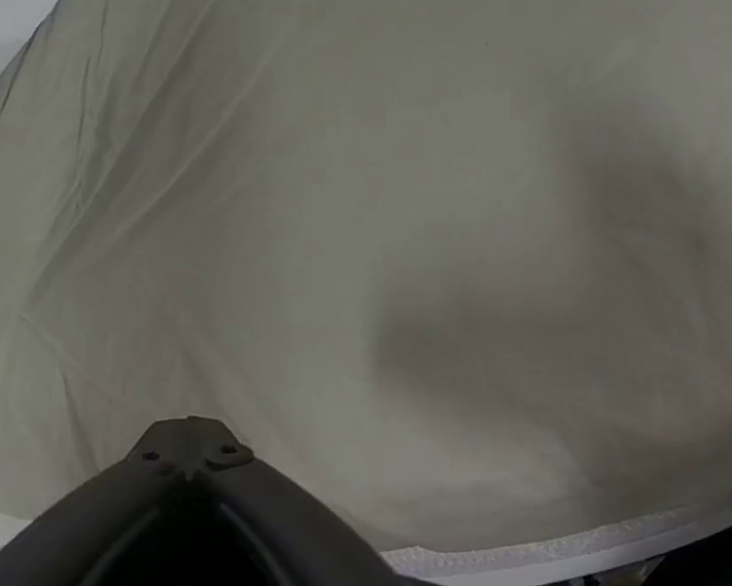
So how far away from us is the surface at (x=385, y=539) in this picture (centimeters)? 18.6 centimeters
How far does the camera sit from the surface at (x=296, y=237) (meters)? 0.249 meters
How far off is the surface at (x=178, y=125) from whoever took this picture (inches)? 13.5 inches
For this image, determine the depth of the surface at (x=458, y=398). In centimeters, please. 18.6 centimeters
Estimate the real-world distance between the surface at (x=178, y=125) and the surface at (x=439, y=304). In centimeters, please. 25.4 centimeters
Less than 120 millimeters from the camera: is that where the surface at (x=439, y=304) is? No
